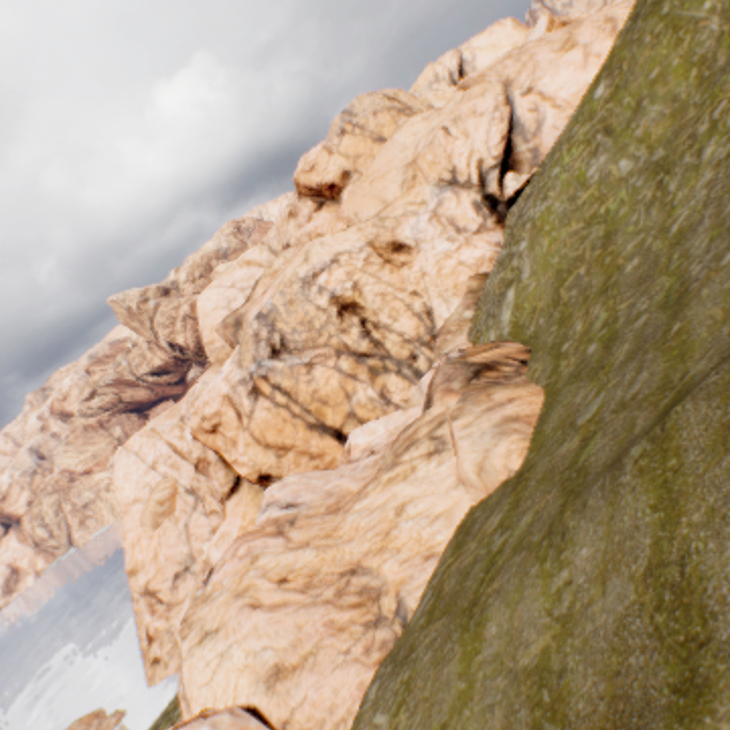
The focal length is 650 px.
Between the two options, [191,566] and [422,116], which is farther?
[191,566]

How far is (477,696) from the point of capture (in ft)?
45.3

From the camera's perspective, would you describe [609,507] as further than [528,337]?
No

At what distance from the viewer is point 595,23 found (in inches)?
1734

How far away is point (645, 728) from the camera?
877 cm

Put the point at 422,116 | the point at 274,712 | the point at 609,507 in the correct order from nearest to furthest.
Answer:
the point at 609,507 → the point at 274,712 → the point at 422,116

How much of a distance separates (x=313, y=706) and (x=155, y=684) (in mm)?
50674

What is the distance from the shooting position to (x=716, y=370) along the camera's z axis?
11165mm

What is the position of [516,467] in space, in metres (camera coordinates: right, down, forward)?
(5.05, 3.39, 22.26)

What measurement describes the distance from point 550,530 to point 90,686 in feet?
251

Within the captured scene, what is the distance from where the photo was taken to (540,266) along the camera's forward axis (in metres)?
33.2

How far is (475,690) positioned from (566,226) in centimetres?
2456

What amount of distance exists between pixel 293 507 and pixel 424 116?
38725 mm

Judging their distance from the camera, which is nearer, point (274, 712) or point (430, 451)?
point (274, 712)

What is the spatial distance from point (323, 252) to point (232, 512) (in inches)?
910

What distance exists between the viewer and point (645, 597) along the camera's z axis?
10273 mm

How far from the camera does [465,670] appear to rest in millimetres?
14902

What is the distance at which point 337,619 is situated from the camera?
884 inches

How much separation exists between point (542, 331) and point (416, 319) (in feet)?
55.3

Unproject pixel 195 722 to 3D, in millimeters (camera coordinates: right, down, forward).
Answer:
(-5129, 10712, 19808)

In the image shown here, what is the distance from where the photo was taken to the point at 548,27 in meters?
58.5

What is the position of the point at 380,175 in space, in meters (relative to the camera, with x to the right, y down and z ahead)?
(1.26, -16.84, 56.64)

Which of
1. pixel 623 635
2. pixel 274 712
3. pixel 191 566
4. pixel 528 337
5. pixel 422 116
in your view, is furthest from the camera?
pixel 191 566
